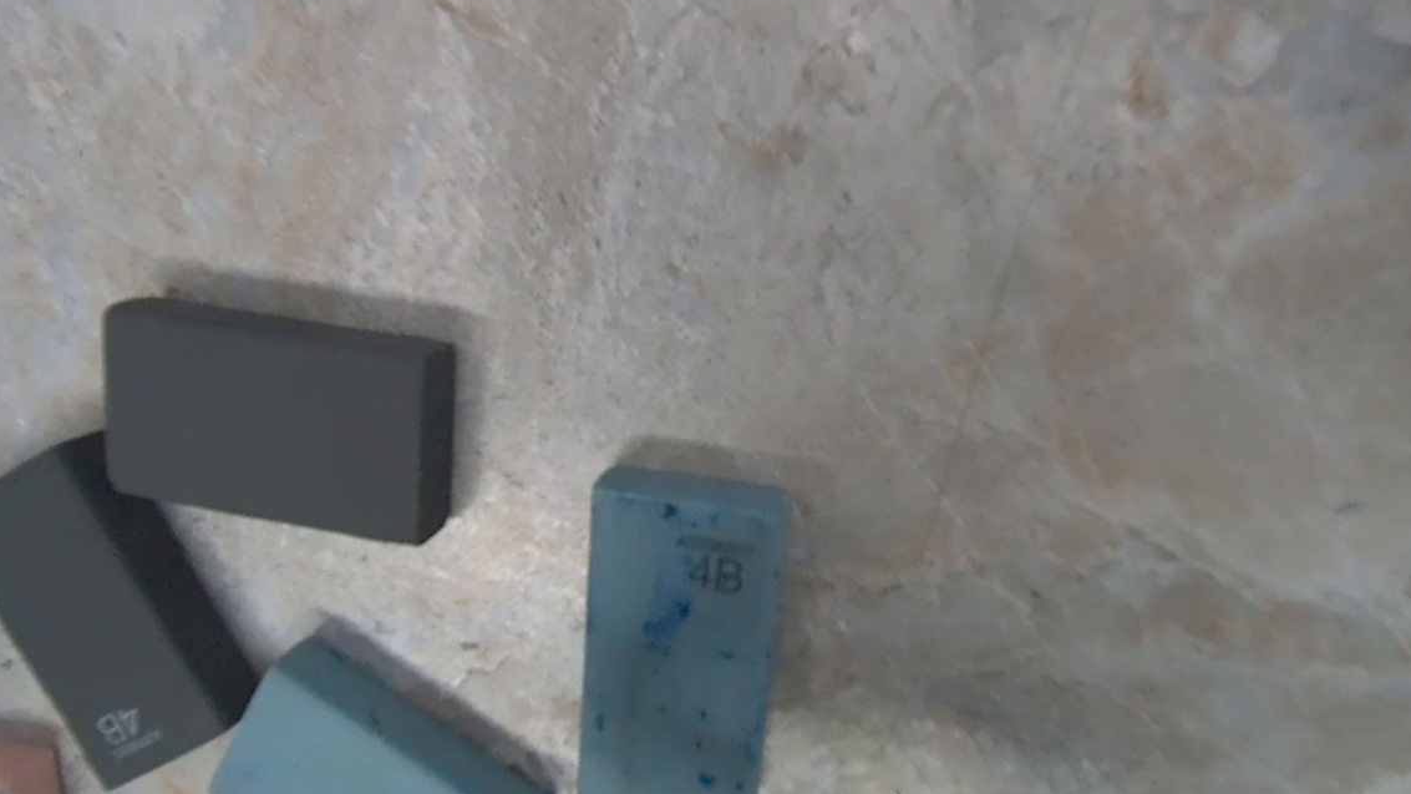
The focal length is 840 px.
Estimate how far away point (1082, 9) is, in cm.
9.7
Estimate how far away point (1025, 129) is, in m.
0.100
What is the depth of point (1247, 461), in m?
0.105
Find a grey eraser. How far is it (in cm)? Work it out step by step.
Position in the image: (267, 416)
Opposite edges: (106, 393), (453, 446)
Apparent size = √((453 − 106)² + (446 − 393)²) = 351 px
True size ≈ 4.5 cm
Depth = focal length × true size ÷ apparent size = 840 × 4.5 ÷ 351 = 10.8 cm
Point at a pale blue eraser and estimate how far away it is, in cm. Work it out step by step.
Position in the image: (690, 536)
Opposite edges: (587, 642), (773, 662)
Apparent size = √((773 − 587)² + (662 − 642)²) = 187 px
True size ≈ 2.4 cm
Depth = focal length × true size ÷ apparent size = 840 × 2.4 ÷ 187 = 10.8 cm
